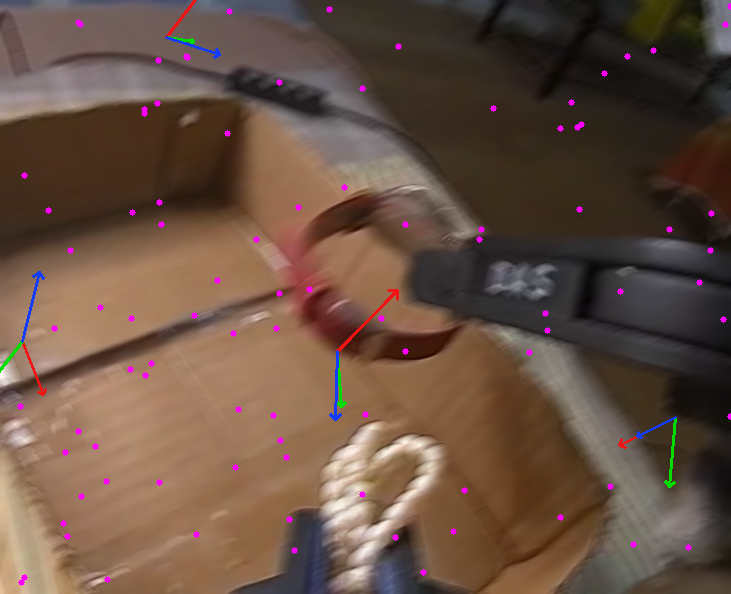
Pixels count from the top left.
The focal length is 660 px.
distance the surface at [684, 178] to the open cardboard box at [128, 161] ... 151 cm
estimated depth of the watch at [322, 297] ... 19 cm
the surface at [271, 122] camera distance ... 31 cm
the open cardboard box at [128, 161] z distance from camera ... 30 cm
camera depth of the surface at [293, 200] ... 31 cm
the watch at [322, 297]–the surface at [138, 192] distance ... 17 cm
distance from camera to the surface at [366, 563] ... 11 cm
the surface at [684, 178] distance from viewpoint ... 148 cm
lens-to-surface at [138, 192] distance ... 31 cm
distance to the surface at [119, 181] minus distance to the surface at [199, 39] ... -19 cm
